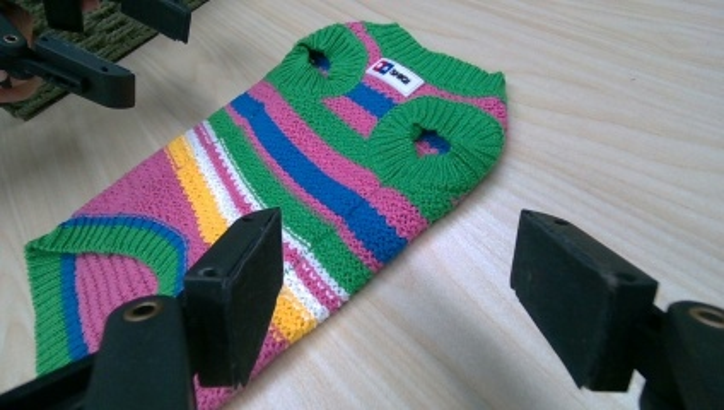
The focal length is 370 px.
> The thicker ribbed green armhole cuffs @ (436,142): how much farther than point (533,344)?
52 millimetres
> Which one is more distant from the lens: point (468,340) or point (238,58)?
Point (238,58)
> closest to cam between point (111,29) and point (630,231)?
Point (630,231)
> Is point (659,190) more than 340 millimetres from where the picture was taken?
No
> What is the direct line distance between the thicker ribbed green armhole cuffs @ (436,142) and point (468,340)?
95 millimetres
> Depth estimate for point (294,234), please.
174 millimetres
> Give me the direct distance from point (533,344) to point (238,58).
274 millimetres
